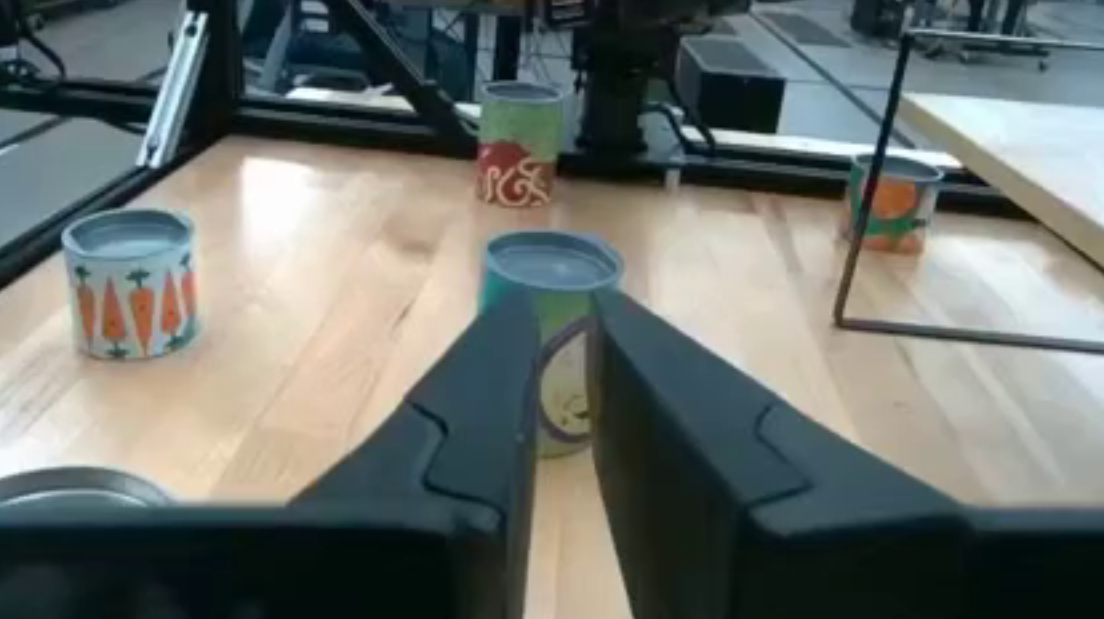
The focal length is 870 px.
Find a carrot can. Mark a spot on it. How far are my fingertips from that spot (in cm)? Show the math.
Where the fingertips would meet: at (569, 339), depth ≈ 10.9 cm
Carrot can: at (124, 246), depth ≈ 44.0 cm
Forward = object depth − fingertip depth = 44.0 − 10.9 = 33.1 cm
Right of the fingertips ≈ -19.5 cm
Down from the fingertips ≈ 0.9 cm
Total distance = √(forward² + right² + down²) = √(33.1² + (-19.5)² + 0.9²) = 38.4 cm
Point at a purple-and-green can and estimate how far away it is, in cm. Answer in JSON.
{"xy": [561, 265], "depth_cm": 38.7}
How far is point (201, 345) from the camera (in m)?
0.45
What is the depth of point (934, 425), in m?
0.43
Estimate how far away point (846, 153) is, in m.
0.81
